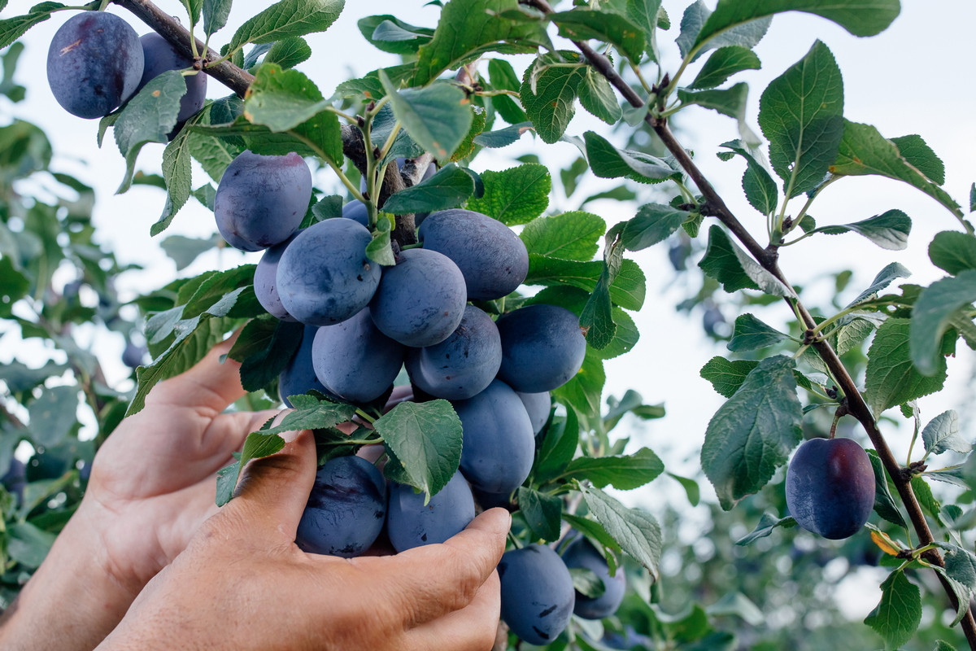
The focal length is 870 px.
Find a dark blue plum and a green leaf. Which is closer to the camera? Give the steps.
Dark blue plum: at (496, 439), depth ≈ 37.5 cm
Green leaf: at (752, 431), depth ≈ 32.3 cm
Comparison: 32.3 < 37.5
Answer: green leaf
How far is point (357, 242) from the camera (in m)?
0.33
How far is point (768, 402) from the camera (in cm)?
33.0
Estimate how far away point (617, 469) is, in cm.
45.3
